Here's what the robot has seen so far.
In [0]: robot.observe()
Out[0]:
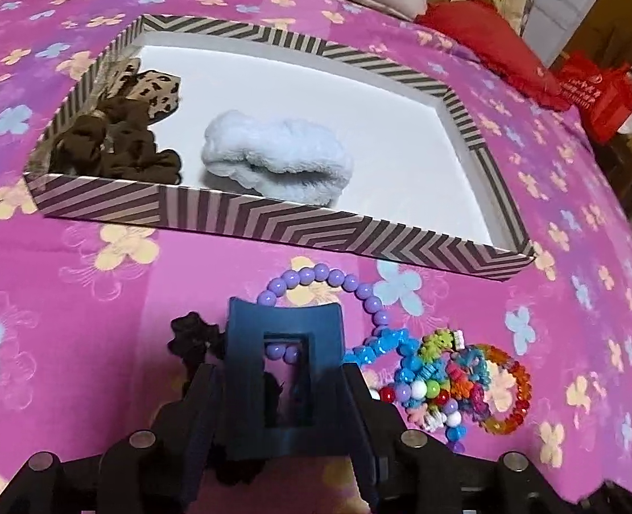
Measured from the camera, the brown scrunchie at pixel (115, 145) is 166 millimeters away.
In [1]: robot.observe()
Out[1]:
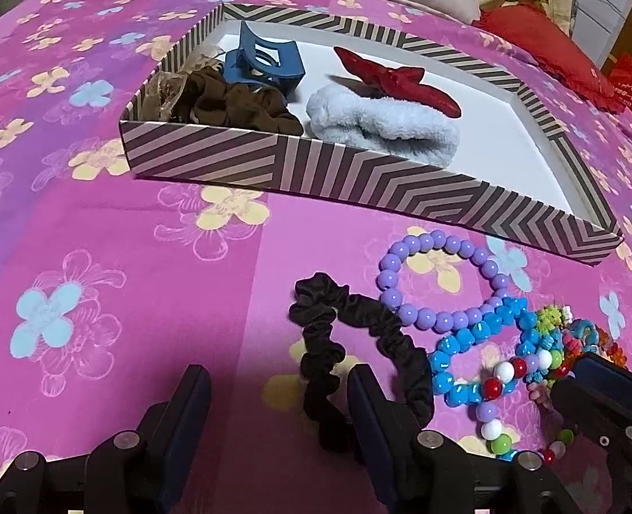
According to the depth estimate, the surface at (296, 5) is 410 millimeters from the camera.
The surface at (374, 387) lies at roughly 102 millimeters from the camera.
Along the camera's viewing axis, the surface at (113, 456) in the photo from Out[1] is 60 millimeters out.
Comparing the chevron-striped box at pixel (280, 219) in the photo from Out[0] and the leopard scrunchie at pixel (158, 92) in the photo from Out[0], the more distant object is the leopard scrunchie.
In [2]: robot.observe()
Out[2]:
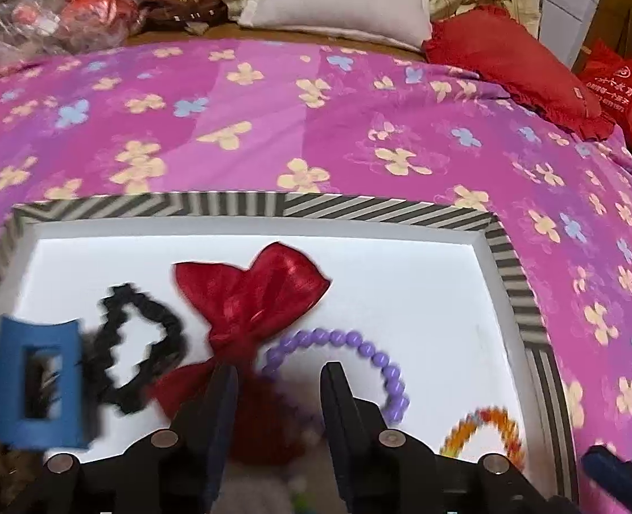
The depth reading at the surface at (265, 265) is 176 millimeters.
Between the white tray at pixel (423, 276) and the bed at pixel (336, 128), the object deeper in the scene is the bed.
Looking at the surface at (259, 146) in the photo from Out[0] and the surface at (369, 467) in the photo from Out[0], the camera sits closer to the surface at (369, 467) in the photo from Out[0].
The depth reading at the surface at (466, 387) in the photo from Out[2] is 182 millimeters.
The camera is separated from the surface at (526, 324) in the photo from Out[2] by 186 millimeters.
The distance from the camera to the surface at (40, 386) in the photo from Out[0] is 116 millimeters.
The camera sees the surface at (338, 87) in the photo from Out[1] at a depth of 185 millimeters.
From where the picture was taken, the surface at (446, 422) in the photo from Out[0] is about 169 millimeters away.
